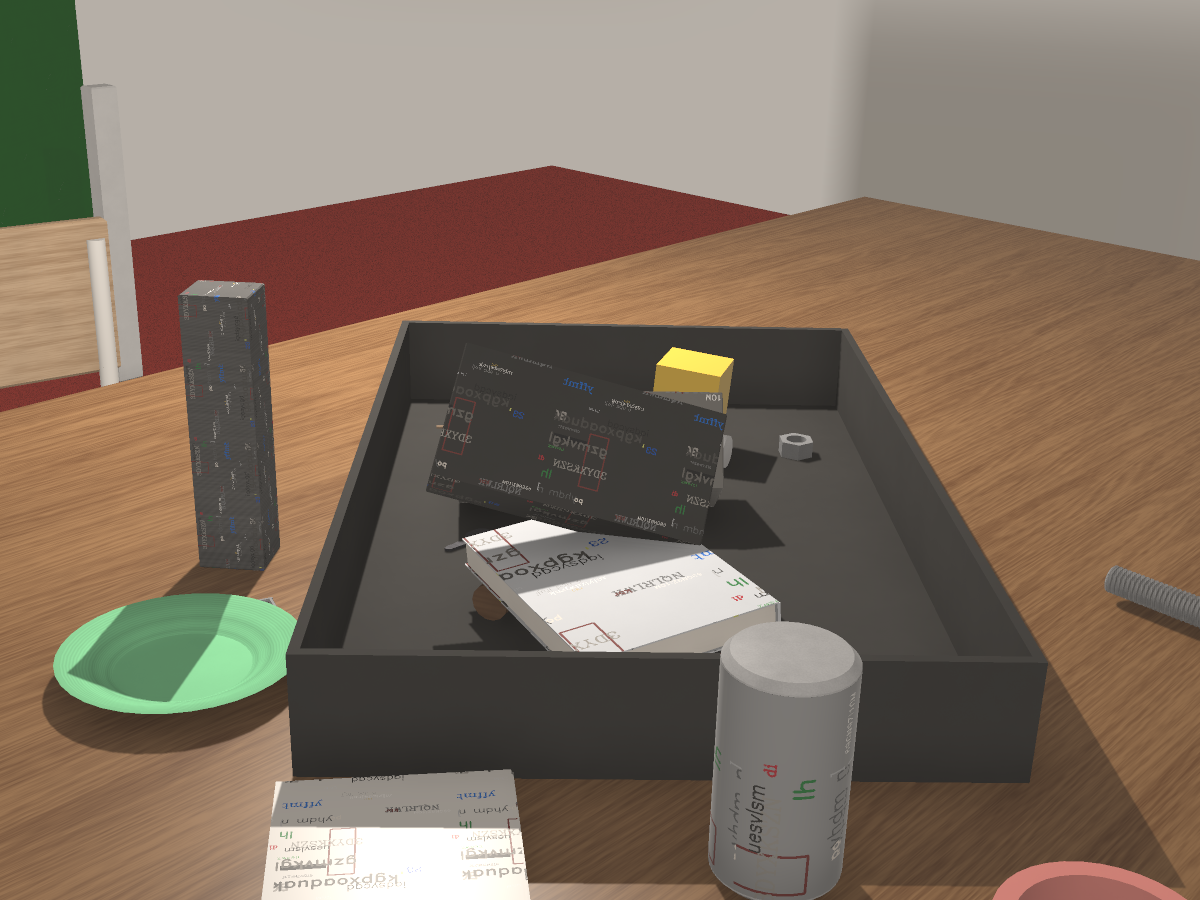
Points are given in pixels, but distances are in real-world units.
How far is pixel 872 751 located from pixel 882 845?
6.0 cm

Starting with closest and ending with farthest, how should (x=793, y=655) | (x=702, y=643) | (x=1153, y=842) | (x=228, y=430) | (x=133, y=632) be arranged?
(x=793, y=655)
(x=1153, y=842)
(x=702, y=643)
(x=133, y=632)
(x=228, y=430)

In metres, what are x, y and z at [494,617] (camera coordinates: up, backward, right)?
(-0.108, -0.961, -0.068)

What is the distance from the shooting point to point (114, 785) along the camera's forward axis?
2.594 feet

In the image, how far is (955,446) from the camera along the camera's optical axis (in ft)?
4.21

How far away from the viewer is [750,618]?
2.847ft

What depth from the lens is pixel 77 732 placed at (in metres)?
0.84

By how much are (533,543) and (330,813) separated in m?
0.27

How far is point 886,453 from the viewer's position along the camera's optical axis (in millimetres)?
1149

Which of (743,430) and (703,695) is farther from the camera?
(743,430)

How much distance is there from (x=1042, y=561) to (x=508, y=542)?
1.294ft

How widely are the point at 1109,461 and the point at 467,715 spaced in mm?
700

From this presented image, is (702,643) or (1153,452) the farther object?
(1153,452)

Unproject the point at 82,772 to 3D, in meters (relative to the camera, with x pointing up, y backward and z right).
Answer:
(-0.173, -0.801, -0.278)

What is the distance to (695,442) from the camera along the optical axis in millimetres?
965

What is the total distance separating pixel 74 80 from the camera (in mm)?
5467

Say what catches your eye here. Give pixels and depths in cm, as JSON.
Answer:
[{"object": "plate", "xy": [176, 653], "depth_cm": 91.3}, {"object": "book", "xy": [616, 590], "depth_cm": 89.7}]

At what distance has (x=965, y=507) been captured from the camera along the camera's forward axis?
1162 mm
